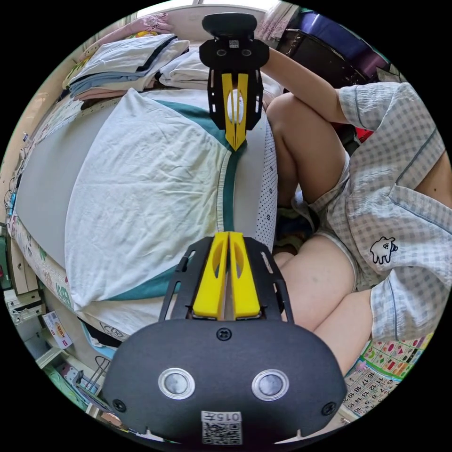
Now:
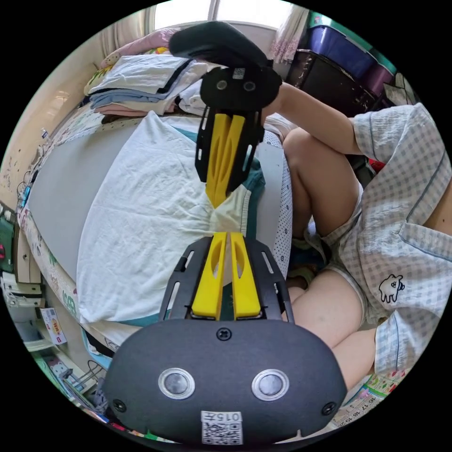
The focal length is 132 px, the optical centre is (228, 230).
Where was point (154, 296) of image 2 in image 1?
[140, 265]
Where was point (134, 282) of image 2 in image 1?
[119, 253]
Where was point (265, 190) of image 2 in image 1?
[247, 150]
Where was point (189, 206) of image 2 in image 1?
[170, 169]
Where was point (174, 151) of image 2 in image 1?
[154, 121]
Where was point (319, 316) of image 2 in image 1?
[311, 277]
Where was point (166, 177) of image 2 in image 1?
[146, 145]
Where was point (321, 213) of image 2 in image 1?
[307, 179]
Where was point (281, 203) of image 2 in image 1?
[264, 164]
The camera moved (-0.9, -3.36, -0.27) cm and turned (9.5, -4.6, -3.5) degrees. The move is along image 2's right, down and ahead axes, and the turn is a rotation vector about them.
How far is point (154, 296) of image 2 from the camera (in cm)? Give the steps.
Match in image 1: (140, 265)
Lens distortion: too large to triangulate
Estimated depth ≈ 18.6 cm
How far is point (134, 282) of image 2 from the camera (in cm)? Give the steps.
Match in image 1: (119, 253)
Lens distortion: too large to triangulate
Estimated depth ≈ 18.9 cm
